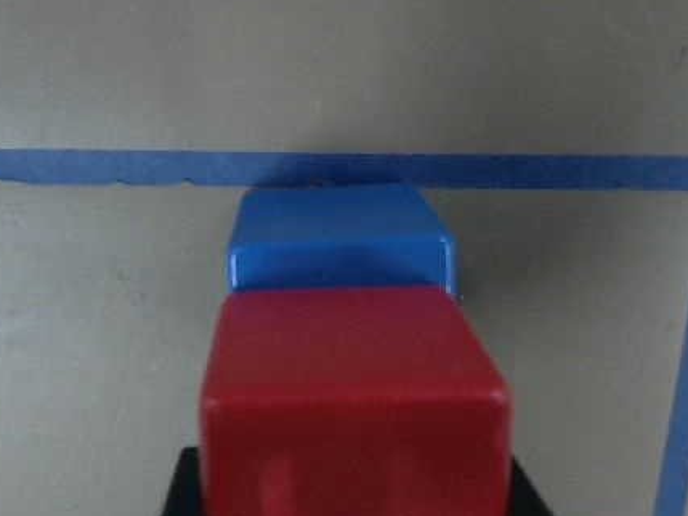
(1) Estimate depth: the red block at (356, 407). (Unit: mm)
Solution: 122 mm
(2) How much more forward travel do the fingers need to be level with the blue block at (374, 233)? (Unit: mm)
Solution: 10 mm
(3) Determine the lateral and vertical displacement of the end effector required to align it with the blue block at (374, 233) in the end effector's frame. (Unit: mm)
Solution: 7 mm right, 55 mm up
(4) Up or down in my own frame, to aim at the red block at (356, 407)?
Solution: Up
